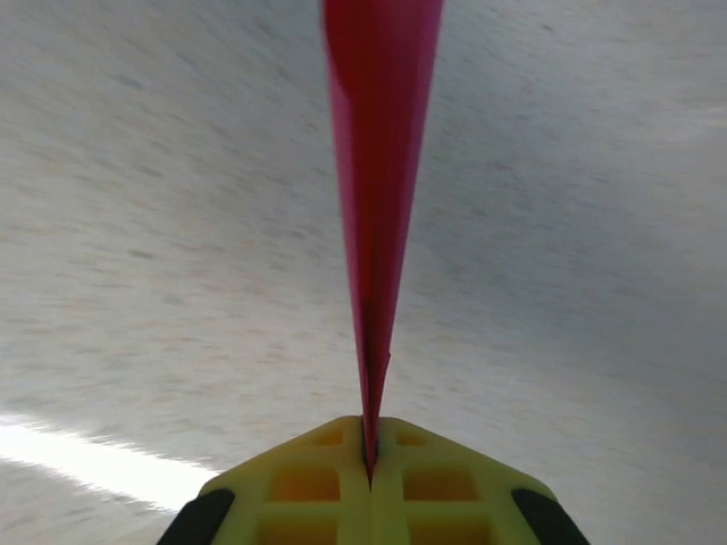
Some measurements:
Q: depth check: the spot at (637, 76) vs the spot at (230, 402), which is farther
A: It's the spot at (637, 76).
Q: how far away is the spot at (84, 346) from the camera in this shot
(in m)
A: About 0.188 m from the camera.
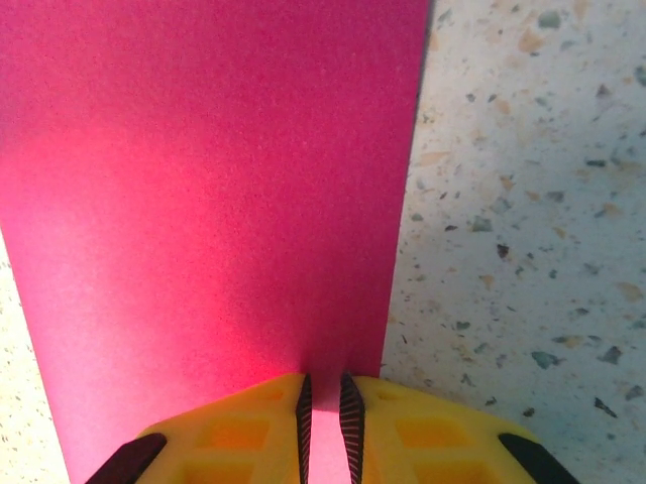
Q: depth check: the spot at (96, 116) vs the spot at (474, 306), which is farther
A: It's the spot at (96, 116).
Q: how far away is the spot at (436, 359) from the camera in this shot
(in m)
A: About 0.080 m from the camera.
